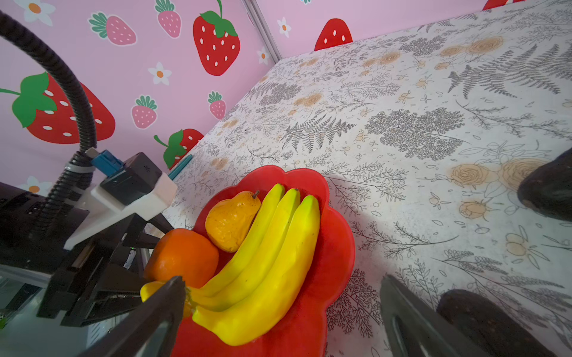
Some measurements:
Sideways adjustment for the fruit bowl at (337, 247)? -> right 5.0 cm
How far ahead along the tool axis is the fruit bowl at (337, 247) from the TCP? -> 7.7 cm
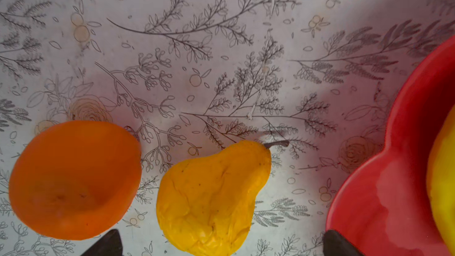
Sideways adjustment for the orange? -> left 8.9 cm
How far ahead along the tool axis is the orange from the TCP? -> 3.0 cm
